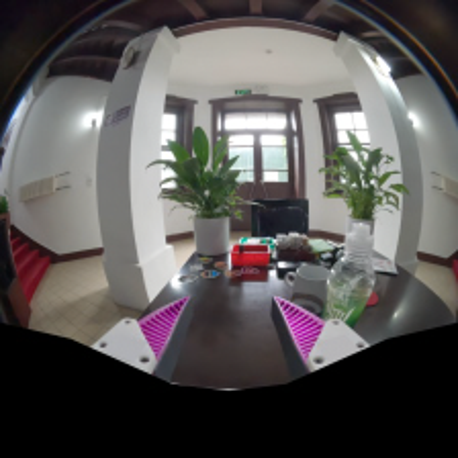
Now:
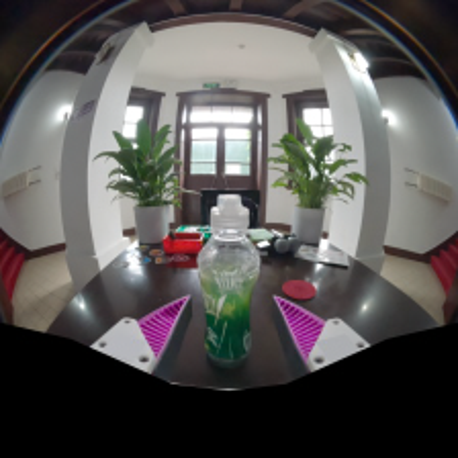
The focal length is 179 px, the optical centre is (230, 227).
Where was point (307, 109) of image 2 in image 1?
[338, 113]
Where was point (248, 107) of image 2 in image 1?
[281, 113]
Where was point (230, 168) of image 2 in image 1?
[268, 175]
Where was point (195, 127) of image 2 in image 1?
[231, 135]
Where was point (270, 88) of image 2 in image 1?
[301, 94]
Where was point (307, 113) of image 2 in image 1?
[339, 117]
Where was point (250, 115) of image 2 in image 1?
[284, 121]
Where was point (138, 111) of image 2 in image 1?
[171, 119]
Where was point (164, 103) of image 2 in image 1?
[197, 110]
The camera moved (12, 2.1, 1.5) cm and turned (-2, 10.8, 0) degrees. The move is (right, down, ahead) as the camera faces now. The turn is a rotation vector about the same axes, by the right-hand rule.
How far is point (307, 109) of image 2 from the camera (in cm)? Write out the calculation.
Same point in image 1: (338, 113)
Lens distortion: too large to triangulate
Depth by eye ≈ 296.6 cm
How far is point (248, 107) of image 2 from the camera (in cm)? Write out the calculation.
Same point in image 1: (281, 113)
Lens distortion: too large to triangulate
Depth by eye ≈ 325.4 cm
